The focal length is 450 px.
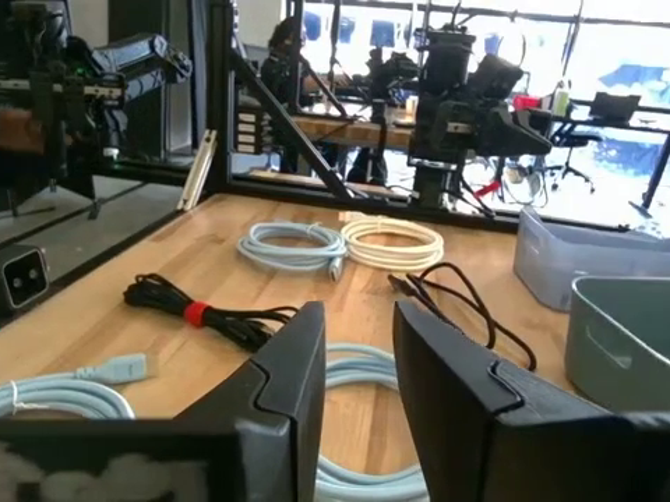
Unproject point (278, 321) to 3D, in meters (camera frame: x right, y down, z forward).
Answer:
(-0.053, 0.065, 0.421)

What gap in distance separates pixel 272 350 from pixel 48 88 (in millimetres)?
713

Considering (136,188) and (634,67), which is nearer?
(136,188)

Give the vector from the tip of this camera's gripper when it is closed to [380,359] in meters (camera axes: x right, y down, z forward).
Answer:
(0.028, 0.069, 0.258)

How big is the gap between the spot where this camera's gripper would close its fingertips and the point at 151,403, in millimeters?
260

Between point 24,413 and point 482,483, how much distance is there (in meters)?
0.317

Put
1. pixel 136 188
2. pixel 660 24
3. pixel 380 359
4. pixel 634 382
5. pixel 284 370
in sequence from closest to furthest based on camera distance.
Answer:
1. pixel 284 370
2. pixel 634 382
3. pixel 380 359
4. pixel 136 188
5. pixel 660 24

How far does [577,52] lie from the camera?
4.135 meters

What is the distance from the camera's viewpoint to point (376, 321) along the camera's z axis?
44.5cm

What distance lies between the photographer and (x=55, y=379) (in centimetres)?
30.2

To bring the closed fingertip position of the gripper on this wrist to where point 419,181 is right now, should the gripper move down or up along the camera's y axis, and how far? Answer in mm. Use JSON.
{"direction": "up", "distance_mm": 131}

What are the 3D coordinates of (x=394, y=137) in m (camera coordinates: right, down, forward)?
(0.235, -0.453, 1.814)

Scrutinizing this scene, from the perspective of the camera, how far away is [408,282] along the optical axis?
53.2 centimetres

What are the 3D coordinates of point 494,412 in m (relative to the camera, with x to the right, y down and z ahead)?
(0.021, 0.021, 0.060)

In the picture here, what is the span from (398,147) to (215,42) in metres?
1.232

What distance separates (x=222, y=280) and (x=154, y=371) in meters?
0.159

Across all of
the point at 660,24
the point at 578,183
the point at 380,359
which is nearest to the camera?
the point at 380,359

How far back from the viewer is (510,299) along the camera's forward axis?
519 mm

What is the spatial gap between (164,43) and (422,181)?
0.640 metres

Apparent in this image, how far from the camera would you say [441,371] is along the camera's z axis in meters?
0.075

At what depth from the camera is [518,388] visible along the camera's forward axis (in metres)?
0.065

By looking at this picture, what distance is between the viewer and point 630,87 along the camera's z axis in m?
4.163

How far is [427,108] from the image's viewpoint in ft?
2.013

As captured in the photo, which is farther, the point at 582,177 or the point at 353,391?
the point at 582,177

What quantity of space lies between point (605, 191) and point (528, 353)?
4.872 metres

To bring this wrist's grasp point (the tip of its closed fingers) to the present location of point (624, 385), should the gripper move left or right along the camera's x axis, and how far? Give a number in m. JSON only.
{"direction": "right", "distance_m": 0.193}

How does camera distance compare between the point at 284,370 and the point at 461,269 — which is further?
the point at 461,269
